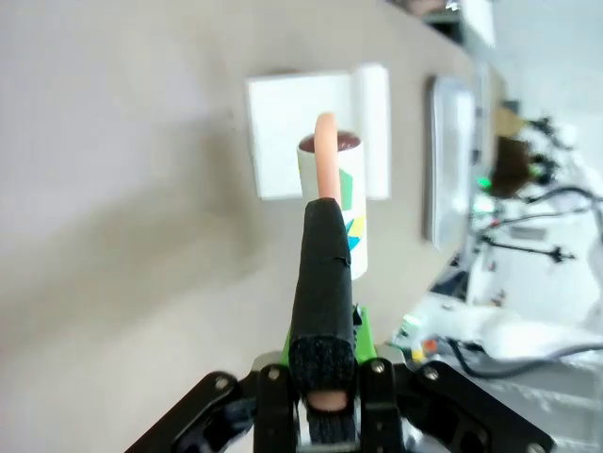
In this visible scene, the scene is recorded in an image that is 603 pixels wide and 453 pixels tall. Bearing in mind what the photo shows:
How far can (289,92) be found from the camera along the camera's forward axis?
0.262 meters

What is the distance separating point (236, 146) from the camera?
0.268 meters

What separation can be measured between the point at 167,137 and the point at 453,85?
0.728m

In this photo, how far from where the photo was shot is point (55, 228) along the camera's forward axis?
16.5 centimetres

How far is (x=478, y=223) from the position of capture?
204.5cm

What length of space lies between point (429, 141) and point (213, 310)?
1.783ft

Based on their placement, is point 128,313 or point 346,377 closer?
point 346,377

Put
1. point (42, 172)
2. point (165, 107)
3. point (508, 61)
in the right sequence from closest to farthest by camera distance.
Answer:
1. point (42, 172)
2. point (165, 107)
3. point (508, 61)

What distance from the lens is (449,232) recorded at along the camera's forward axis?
2.577 feet

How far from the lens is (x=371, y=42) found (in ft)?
1.310

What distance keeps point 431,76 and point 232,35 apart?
512 mm

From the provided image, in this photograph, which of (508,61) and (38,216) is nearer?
(38,216)

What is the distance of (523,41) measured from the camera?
2555 mm

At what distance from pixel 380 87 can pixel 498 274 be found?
373.9 centimetres

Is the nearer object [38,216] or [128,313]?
[38,216]

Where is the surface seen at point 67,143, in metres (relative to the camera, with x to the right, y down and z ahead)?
(-0.144, -0.060, 0.161)

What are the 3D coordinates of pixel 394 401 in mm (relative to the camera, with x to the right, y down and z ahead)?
(24, 45, 88)

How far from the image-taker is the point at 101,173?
184mm

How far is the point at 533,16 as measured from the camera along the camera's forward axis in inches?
92.12

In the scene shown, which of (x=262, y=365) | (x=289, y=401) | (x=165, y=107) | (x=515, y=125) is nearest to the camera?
(x=289, y=401)

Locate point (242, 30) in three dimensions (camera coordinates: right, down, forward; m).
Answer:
(-0.055, -0.177, 0.241)

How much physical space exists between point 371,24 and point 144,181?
372mm

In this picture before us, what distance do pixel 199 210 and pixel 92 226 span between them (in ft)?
0.280
